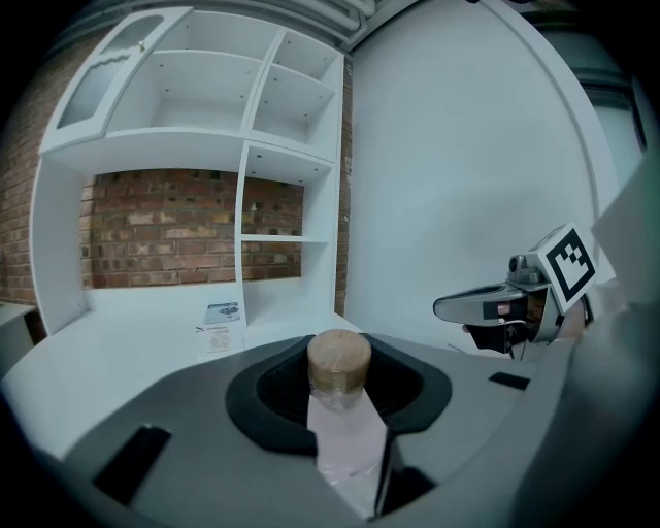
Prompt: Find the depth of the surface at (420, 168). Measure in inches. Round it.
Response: about 21 inches

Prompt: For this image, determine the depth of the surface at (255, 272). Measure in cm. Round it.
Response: about 65 centimetres

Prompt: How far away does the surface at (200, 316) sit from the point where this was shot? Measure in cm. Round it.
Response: about 40 centimetres

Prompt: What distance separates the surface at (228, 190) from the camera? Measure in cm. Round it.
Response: about 54 centimetres

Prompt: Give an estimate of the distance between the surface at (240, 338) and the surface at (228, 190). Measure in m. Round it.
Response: about 0.56 metres

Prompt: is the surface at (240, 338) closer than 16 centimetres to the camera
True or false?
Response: false

